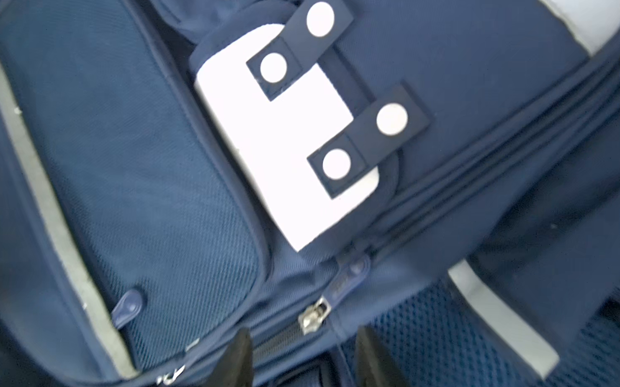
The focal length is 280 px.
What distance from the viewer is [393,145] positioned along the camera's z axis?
130mm

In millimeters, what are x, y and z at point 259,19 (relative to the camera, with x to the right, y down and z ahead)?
(-26, -85, 142)

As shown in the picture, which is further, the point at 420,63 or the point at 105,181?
the point at 105,181

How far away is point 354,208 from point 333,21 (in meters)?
0.085

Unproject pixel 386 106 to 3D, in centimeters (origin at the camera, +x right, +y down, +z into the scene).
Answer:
(3.5, -3.8, 12.9)

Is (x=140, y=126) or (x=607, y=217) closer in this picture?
(x=607, y=217)

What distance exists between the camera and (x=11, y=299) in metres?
0.180

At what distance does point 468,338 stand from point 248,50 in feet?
0.541

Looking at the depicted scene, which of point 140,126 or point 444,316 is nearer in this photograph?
point 444,316

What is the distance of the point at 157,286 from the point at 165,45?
0.129 metres

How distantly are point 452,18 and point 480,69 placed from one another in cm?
2.5

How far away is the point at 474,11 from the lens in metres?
0.119

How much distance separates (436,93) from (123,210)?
0.179m

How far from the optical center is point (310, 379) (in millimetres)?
139

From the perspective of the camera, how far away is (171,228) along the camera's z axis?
0.154 m

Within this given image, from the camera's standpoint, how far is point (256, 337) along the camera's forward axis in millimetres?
150

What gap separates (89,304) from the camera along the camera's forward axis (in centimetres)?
16.7

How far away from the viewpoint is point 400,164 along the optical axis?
13.3 cm

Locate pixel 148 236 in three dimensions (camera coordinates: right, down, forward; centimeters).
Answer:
(-9.2, 2.2, 16.0)

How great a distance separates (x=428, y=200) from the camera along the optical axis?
13.1 centimetres
